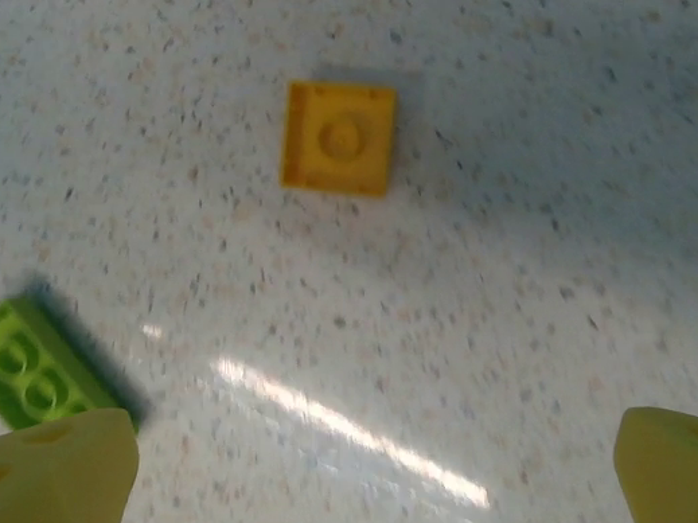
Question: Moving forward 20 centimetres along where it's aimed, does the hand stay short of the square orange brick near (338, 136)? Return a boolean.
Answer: False

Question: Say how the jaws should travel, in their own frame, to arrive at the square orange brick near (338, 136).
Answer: 1.0 centimetres left, then 3.1 centimetres up, then 8.2 centimetres forward

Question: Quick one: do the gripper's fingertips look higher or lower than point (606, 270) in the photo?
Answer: Lower

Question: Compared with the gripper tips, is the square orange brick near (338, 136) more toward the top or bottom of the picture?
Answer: Top

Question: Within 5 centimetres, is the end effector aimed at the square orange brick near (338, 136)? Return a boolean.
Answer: True

